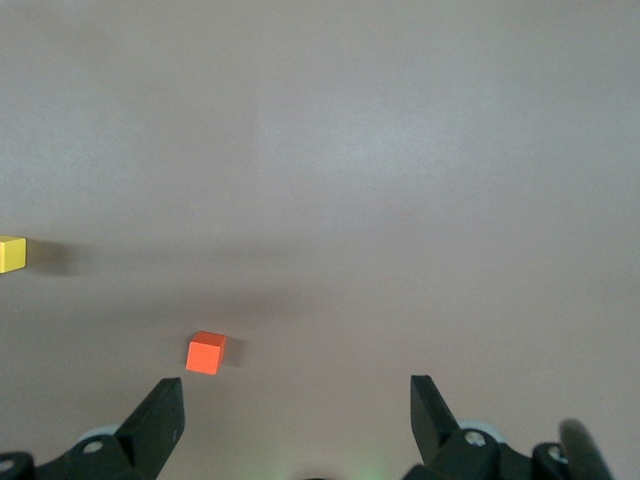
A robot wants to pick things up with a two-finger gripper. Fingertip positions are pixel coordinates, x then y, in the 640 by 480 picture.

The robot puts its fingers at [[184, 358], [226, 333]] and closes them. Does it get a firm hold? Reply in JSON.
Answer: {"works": true}

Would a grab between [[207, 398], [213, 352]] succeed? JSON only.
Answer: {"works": false, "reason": "finger_hits_object"}

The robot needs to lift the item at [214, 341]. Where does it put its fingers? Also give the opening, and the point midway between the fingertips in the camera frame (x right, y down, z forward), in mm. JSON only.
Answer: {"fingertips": [[187, 346], [229, 354]], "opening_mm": 71, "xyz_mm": [-193, 184, 653]}

